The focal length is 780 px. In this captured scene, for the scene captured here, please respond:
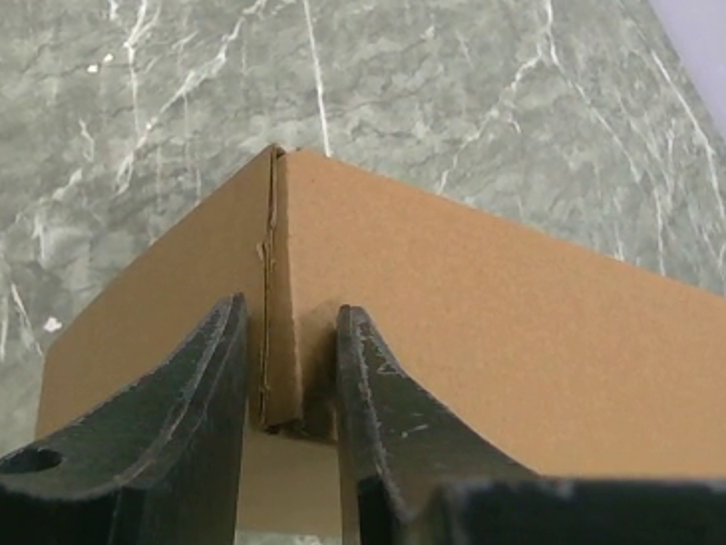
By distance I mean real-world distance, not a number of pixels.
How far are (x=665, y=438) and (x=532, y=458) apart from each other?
0.049 m

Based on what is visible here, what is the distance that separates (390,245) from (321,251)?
1.8 cm

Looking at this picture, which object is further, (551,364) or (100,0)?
(100,0)

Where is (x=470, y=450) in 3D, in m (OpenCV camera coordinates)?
(0.011, 0.019, 0.083)

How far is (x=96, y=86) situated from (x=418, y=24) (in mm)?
226

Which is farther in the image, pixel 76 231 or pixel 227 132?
pixel 227 132

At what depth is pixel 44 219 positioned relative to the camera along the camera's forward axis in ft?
1.025

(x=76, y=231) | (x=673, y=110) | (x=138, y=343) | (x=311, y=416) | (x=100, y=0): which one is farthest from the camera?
(x=673, y=110)

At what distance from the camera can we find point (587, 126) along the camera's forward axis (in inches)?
22.14

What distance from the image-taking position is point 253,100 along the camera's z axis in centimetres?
39.3

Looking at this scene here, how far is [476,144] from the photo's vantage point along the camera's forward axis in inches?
19.11

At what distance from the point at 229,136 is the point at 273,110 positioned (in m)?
0.033

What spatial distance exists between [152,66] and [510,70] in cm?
26.5

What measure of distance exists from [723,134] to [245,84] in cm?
47.2

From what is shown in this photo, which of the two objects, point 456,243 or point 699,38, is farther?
point 699,38

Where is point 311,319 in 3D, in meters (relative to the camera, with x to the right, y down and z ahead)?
(-0.010, 0.009, 0.146)

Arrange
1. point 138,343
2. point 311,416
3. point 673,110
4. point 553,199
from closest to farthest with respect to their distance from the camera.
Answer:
point 311,416 → point 138,343 → point 553,199 → point 673,110

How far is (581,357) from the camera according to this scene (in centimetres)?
19.0

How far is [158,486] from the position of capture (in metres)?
0.067

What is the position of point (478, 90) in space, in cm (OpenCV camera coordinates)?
(7.5, -11.8, 50.4)

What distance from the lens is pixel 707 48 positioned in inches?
27.06

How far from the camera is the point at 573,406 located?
0.599 ft

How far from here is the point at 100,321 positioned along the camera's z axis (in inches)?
9.26
